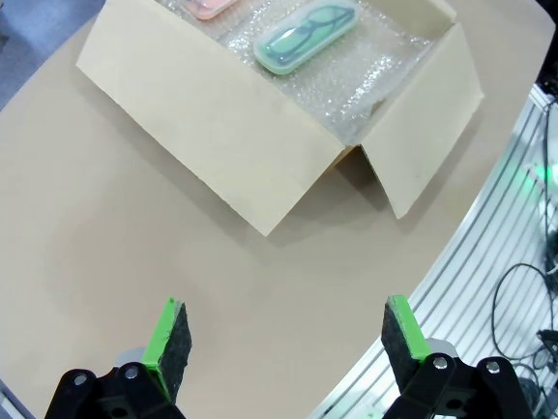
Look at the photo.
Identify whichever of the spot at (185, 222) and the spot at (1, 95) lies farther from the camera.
the spot at (1, 95)
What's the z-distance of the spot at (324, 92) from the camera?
16.6 in
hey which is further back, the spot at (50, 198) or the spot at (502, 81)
the spot at (502, 81)
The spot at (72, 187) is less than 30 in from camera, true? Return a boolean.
true
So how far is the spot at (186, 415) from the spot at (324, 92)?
17.1 in
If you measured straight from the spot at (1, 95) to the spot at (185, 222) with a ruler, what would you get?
59.7 in
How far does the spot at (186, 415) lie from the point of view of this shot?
14.3 in
